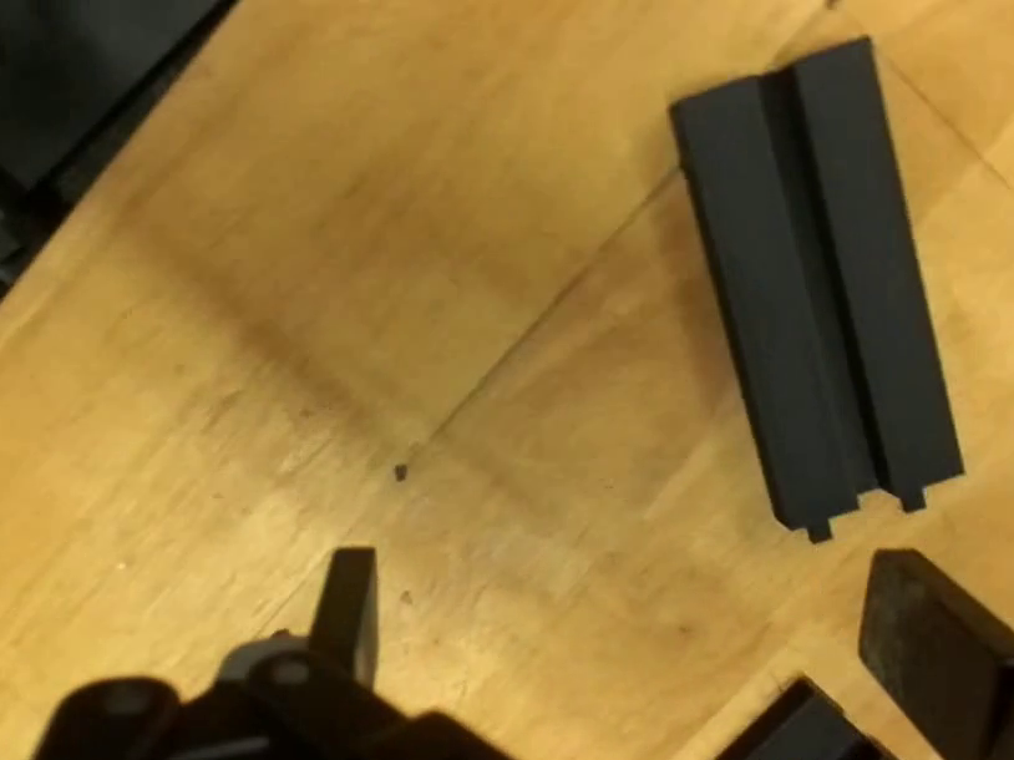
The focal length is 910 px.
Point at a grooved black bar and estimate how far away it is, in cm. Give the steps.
Position in the image: (789, 160)
Opposite edges: (769, 73), (863, 490)
Span in the image = √((863 − 769)² + (490 − 73)²) = 427 px
Actual span ≈ 14.6 cm
Distance from the camera = focal length × actual span ÷ span in the image = 910 × 14.6 ÷ 427 = 31.1 cm
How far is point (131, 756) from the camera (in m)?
0.097
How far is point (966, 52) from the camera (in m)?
0.301
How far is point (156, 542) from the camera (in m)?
0.331
